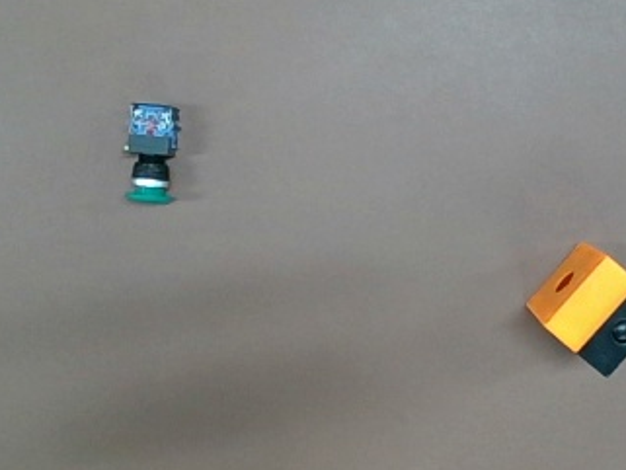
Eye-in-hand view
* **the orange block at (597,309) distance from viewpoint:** 55 cm
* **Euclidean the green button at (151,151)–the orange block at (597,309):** 37 cm
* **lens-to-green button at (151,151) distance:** 61 cm
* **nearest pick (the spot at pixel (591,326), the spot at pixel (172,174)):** The spot at pixel (591,326)
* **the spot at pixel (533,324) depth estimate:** 64 cm
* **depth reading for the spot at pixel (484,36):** 61 cm
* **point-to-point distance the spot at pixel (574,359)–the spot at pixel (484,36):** 29 cm
